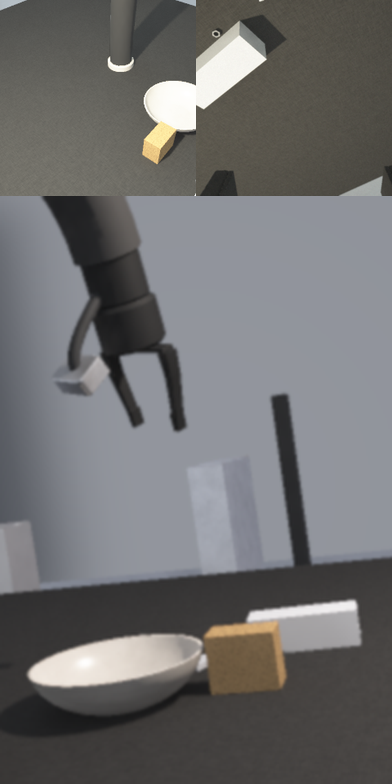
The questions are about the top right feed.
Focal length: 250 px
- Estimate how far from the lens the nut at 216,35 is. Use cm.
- 36.3 centimeters
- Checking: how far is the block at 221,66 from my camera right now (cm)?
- 35.0 centimeters
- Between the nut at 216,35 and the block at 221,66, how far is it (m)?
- 0.048 meters
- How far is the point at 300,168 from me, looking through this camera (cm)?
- 63.1 centimeters
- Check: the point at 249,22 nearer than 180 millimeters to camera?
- no
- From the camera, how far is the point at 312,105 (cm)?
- 48.7 centimeters
